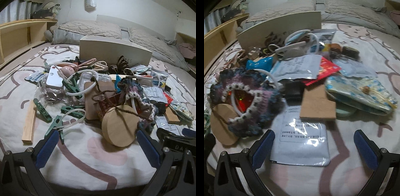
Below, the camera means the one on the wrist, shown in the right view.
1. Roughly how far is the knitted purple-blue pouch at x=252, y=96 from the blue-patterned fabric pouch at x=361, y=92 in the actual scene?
15.1 cm
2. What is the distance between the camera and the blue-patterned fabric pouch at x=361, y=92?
11.6 cm
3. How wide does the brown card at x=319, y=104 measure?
4.2 cm
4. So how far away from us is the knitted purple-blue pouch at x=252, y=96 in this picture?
10.9 cm
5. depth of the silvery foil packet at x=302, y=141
9.8 cm
